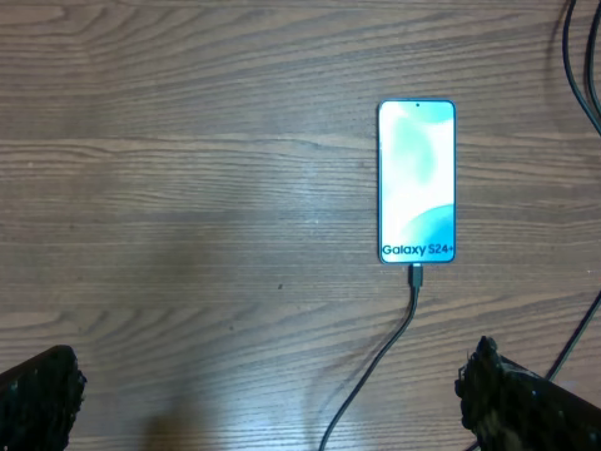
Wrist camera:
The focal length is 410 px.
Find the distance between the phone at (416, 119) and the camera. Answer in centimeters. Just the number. 39.1
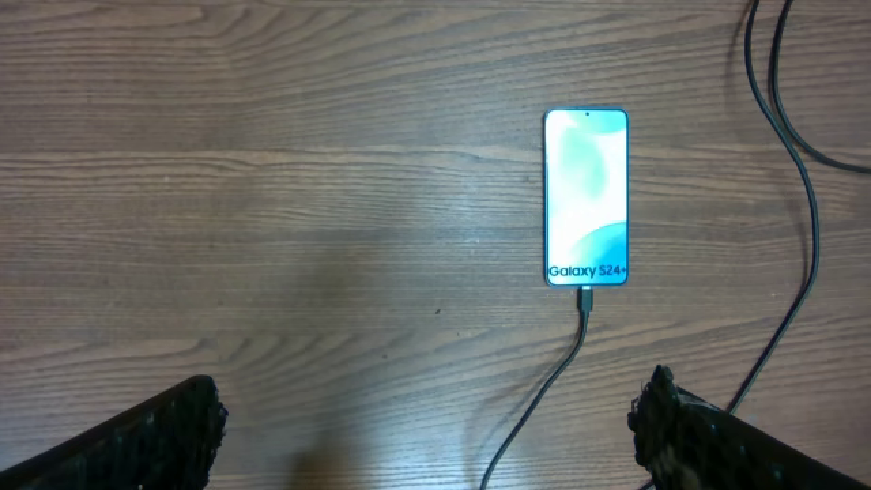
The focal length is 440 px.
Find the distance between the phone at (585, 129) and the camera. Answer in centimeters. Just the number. 39.1
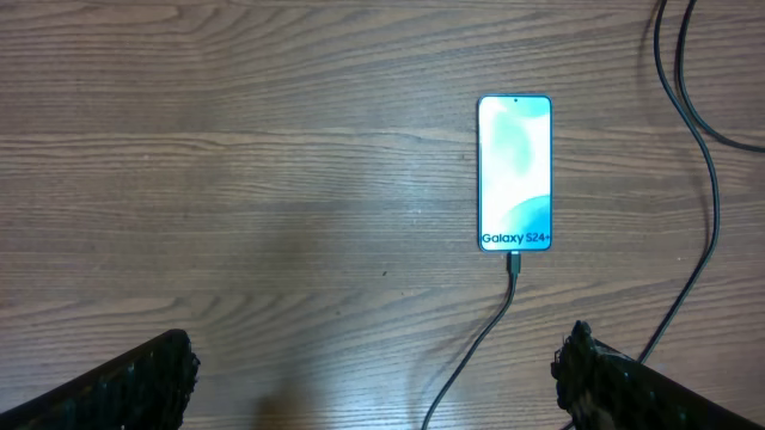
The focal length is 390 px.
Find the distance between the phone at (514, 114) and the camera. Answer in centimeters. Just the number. 39.1
